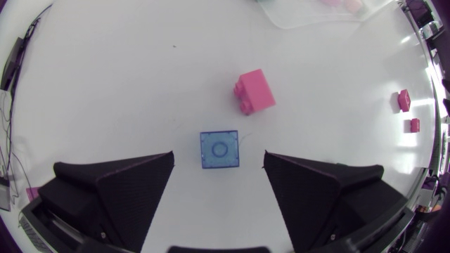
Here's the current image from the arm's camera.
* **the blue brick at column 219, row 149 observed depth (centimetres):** 12.6
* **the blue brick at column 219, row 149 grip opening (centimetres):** 3.1
